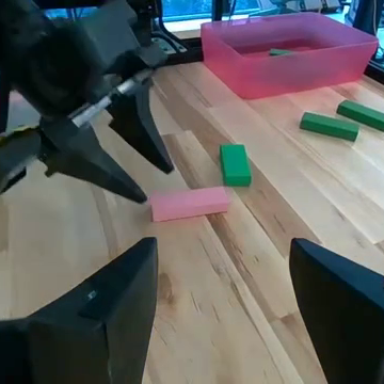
- How wide is the pink block at [190, 203] where the fingers would close on it, in cm? Answer in JSON.
- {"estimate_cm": 2.6}
- Longest visible extent of the pink block at [190, 203], in cm? Answer in JSON.
- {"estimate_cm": 7.7}
- Depth reading at the pink block at [190, 203], in cm? Answer in JSON.
- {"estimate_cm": 34.4}
